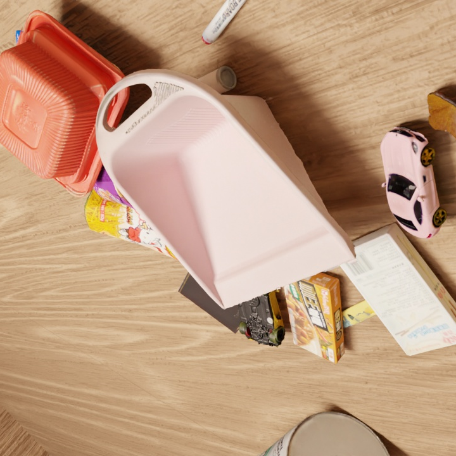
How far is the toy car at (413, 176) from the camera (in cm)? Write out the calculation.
Opposite edges: (401, 127), (421, 238)
True size ~ 11.1 cm
Size in pixels = sqrt((421 - 401)**2 + (238 - 127)**2) = 113 px
Focal length ~ 580 px
Distance = focal length * true size / size in pixels = 580 * 11.1 / 113 = 57.0 cm
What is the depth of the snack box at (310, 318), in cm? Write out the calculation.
Opposite edges: (323, 272), (332, 362)
True size ~ 12.5 cm
Size in pixels = sqrt((332 - 323)**2 + (362 - 272)**2) = 90 px
Distance = focal length * true size / size in pixels = 580 * 12.5 / 90 = 80.6 cm
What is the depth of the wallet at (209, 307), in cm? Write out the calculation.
Opposite edges: (183, 280), (240, 322)
True size ~ 11.6 cm
Size in pixels = sqrt((240 - 183)**2 + (322 - 280)**2) = 71 px
Distance = focal length * true size / size in pixels = 580 * 11.6 / 71 = 94.8 cm
